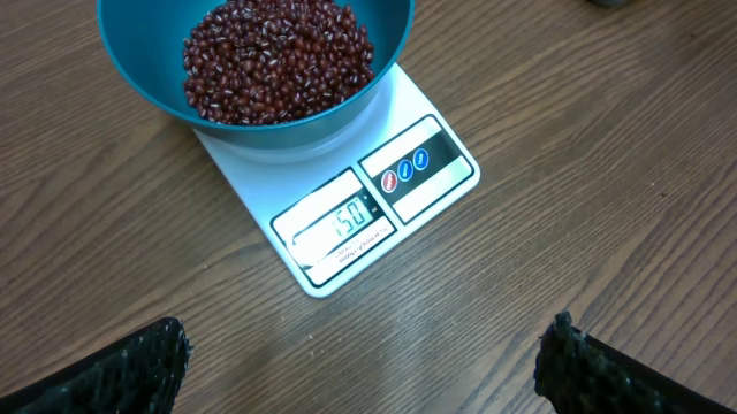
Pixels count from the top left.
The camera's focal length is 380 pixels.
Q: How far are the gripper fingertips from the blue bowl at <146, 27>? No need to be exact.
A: Approximately 23 centimetres.
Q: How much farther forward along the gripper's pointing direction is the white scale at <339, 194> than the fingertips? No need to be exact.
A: Estimated 16 centimetres.
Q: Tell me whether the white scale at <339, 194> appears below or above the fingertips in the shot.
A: The white scale at <339, 194> appears above the fingertips in the shot.
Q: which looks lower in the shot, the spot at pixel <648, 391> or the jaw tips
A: The spot at pixel <648, 391> is lower in the shot.
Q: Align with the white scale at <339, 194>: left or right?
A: Left!
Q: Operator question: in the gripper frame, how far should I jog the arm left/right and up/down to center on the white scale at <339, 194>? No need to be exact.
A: Move the gripper 2 centimetres left and 3 centimetres down.
